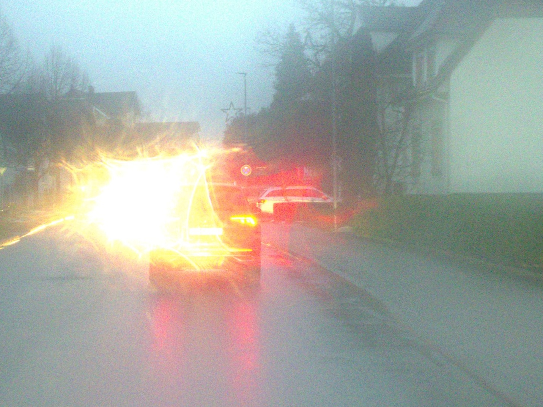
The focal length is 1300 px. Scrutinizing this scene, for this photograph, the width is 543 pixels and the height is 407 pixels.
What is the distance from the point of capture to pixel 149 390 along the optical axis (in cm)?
1006

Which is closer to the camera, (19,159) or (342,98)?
(342,98)

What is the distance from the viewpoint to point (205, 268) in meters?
19.9

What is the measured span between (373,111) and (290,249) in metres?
22.8

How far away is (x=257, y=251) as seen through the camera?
2001cm

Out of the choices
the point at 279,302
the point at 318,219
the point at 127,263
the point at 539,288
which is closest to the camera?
the point at 539,288

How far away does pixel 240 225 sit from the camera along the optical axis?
2002 centimetres

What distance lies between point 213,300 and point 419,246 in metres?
10.3

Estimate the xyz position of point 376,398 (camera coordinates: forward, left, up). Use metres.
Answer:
(9.82, -0.80, -1.47)

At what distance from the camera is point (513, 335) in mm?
13252

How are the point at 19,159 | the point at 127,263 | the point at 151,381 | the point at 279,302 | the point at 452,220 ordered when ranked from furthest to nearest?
the point at 19,159 > the point at 452,220 > the point at 127,263 > the point at 279,302 > the point at 151,381

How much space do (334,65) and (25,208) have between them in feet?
85.0

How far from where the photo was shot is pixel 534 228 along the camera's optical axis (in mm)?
19732

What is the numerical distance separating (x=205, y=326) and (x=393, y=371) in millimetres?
9067

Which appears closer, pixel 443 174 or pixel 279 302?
pixel 279 302

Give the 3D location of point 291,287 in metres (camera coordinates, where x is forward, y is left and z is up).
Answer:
(19.99, -0.30, -1.28)

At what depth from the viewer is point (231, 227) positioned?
2005 centimetres

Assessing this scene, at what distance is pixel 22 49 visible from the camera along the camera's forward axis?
51.0m

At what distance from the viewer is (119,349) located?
1255 centimetres

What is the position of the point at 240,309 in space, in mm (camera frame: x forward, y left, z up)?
(20006, 481, -1616)

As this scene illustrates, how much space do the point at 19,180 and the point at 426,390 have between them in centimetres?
6602

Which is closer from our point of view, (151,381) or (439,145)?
(151,381)

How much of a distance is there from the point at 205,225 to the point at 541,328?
7.71m
